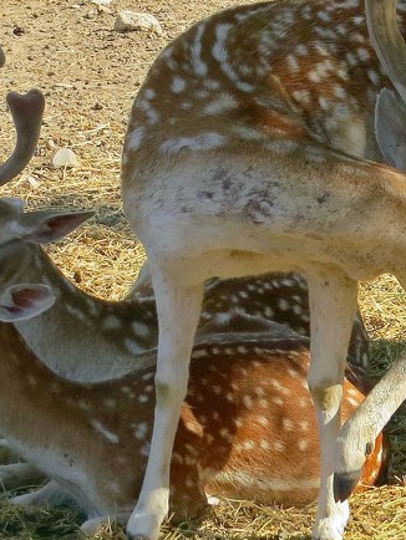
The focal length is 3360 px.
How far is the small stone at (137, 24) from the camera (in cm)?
1868.7
